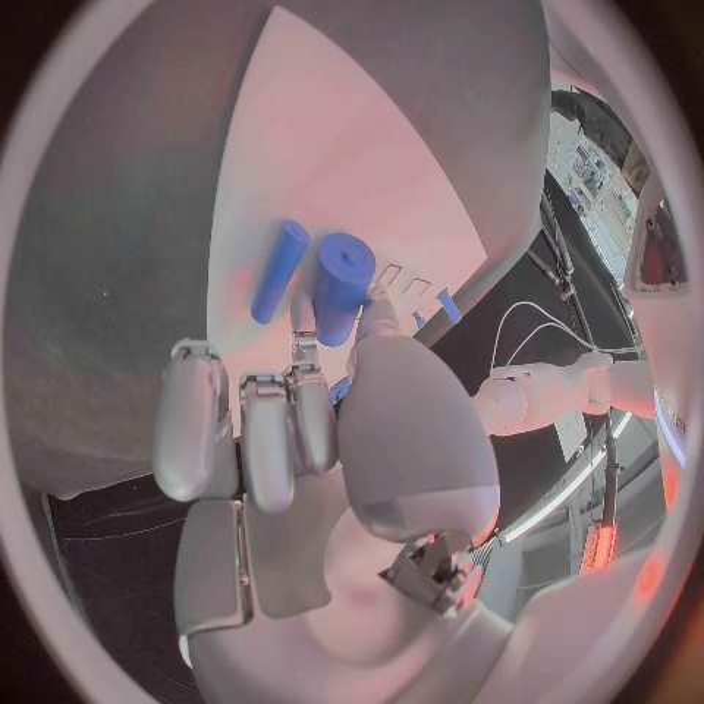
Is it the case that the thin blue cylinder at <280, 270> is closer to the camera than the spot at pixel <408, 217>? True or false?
true
